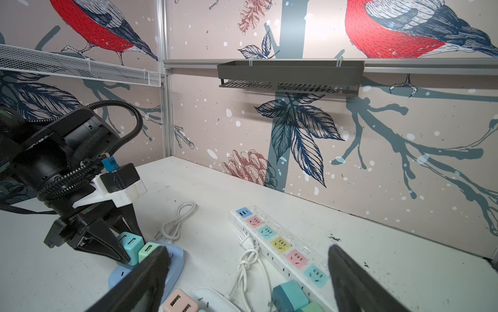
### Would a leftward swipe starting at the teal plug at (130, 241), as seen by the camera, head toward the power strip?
no

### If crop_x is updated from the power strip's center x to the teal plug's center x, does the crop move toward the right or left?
left

